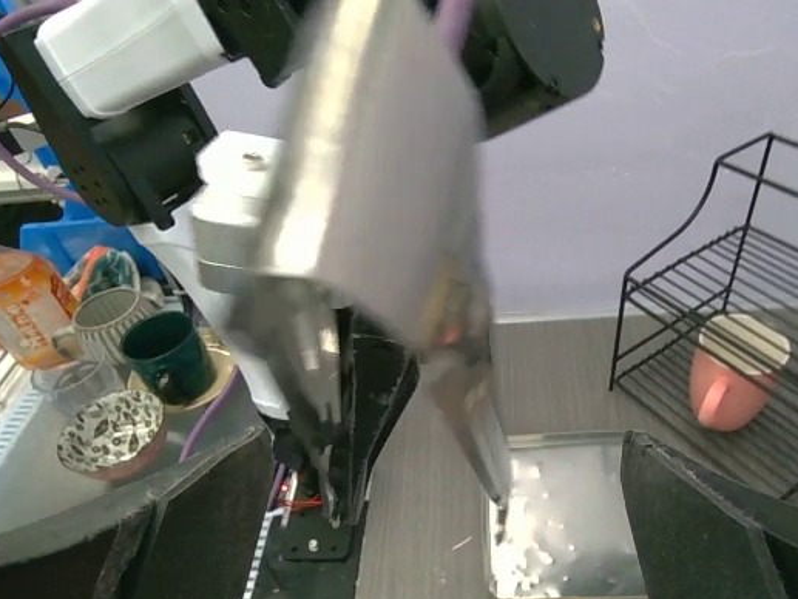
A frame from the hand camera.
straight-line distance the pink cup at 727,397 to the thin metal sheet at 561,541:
0.209m.
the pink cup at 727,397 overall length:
0.121m.
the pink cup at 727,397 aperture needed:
0.080m.
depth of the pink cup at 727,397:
0.571m.
